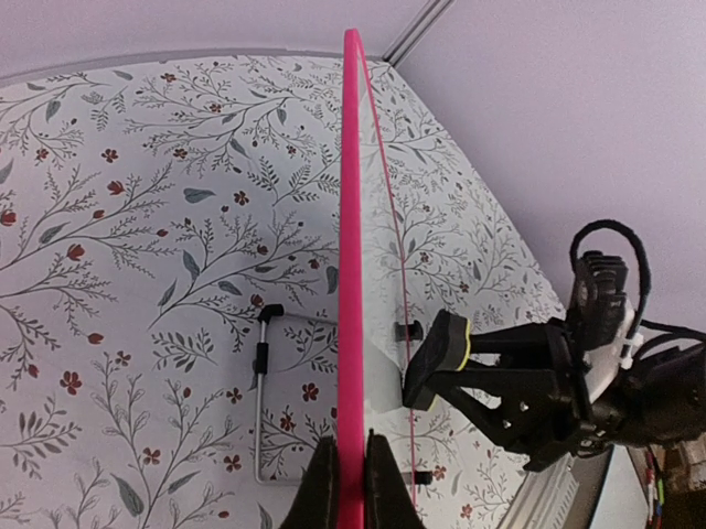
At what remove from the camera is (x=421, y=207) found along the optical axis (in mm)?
527

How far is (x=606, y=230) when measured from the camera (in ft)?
1.955

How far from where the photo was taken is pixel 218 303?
1.002 ft

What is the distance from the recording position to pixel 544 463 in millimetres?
196

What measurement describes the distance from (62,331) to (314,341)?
219 millimetres

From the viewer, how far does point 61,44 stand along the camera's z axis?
29.1 centimetres

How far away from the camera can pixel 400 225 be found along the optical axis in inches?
19.00

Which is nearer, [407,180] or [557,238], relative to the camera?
[407,180]

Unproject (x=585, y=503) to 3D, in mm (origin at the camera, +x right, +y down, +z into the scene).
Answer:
(383, 397, 440)

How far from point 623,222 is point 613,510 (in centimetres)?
54.7

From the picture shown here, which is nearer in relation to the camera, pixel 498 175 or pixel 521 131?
pixel 521 131

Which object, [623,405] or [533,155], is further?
[533,155]

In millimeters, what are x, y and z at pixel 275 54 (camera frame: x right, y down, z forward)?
(-117, -323, 525)

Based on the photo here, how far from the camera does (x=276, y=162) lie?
0.414m

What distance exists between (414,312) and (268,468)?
23.8 cm

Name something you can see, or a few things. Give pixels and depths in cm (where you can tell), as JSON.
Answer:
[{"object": "eraser", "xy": [438, 355], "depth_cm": 20.5}, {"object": "wire stand", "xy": [261, 386]}]

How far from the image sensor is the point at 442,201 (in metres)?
0.566

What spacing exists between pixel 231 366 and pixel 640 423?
0.318 meters
